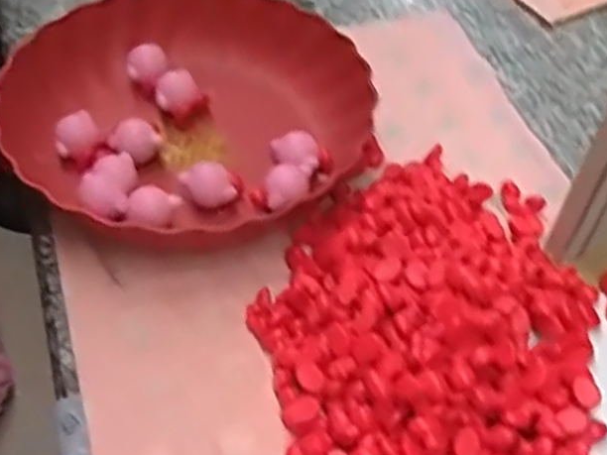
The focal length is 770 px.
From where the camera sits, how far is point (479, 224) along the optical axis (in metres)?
0.492

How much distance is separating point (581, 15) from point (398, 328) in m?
0.404

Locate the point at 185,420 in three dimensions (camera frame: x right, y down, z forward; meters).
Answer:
(-0.064, 0.105, 0.406)

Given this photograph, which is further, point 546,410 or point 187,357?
point 187,357

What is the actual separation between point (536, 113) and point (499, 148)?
0.052m

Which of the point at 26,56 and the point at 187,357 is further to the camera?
the point at 26,56

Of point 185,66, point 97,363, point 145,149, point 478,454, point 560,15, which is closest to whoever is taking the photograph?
point 478,454

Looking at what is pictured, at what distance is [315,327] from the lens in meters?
0.427

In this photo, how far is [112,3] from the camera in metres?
0.592

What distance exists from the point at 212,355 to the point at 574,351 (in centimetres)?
20.4

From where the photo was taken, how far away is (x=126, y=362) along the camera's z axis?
44.4 centimetres

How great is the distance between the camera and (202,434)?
1.305 ft

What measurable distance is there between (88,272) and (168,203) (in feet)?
0.219

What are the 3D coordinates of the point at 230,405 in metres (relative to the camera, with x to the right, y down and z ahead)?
(-0.040, 0.099, 0.414)

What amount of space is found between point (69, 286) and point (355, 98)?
0.235 m

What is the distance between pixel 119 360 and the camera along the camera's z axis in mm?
445

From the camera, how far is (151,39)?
0.592 meters

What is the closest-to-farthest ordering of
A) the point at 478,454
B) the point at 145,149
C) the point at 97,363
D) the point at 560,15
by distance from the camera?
the point at 478,454, the point at 97,363, the point at 145,149, the point at 560,15

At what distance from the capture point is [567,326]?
430 mm

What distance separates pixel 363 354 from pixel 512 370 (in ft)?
0.251

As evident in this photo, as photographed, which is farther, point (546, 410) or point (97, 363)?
point (97, 363)

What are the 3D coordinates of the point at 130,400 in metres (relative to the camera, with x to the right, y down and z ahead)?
(-0.097, 0.097, 0.419)

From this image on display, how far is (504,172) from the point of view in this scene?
0.549 m
